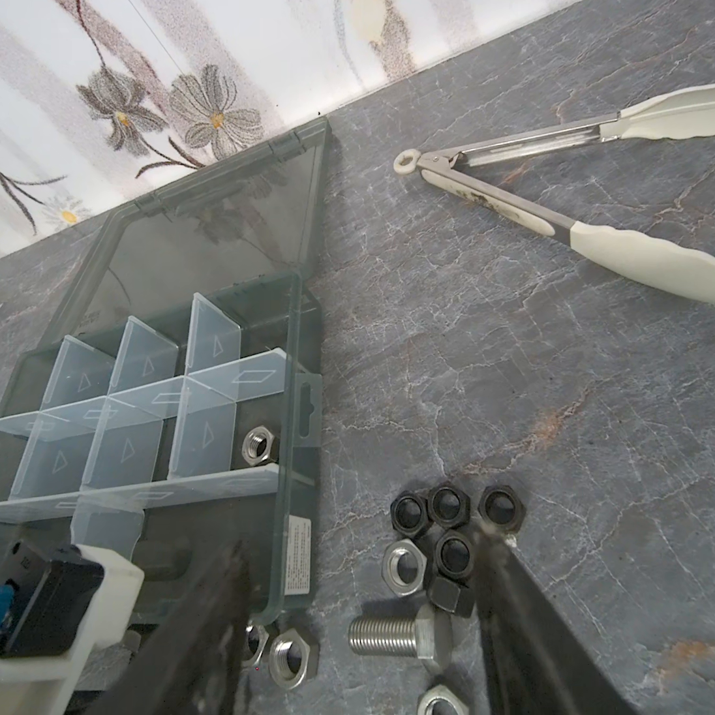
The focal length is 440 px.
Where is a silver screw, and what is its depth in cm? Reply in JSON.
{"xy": [402, 637], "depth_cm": 21.3}
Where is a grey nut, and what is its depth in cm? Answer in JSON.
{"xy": [441, 694], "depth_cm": 20.0}
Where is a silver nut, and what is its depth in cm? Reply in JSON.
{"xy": [293, 645], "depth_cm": 24.6}
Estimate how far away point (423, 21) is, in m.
0.439
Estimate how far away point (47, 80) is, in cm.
48.2
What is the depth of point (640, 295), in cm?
25.4
